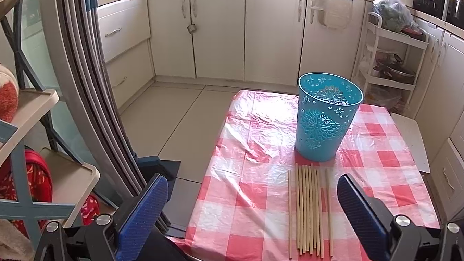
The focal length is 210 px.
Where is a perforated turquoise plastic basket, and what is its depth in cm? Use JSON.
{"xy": [326, 121], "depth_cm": 36.6}
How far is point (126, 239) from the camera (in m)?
0.062
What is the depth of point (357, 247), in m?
0.268
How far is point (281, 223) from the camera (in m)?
0.320
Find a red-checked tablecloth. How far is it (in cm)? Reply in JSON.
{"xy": [249, 185], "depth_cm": 38.5}
